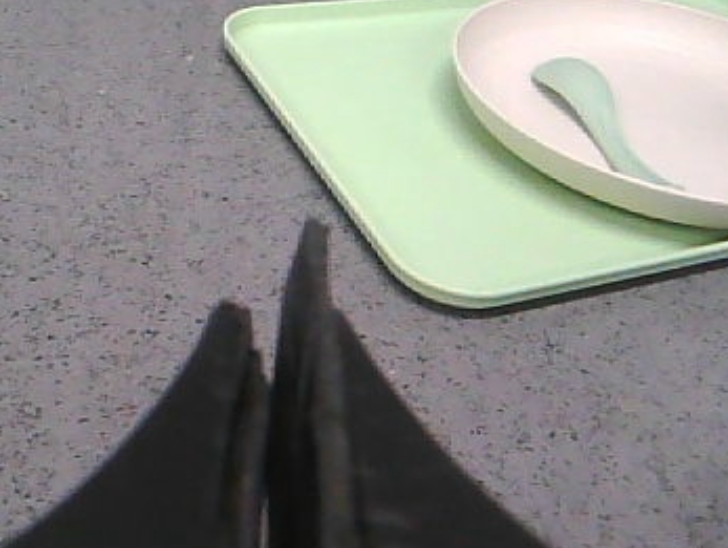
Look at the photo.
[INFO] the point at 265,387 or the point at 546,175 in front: point at 265,387
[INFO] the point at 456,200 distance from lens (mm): 479
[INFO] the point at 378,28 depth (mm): 614
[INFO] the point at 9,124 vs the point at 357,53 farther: point at 357,53
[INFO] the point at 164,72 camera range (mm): 541
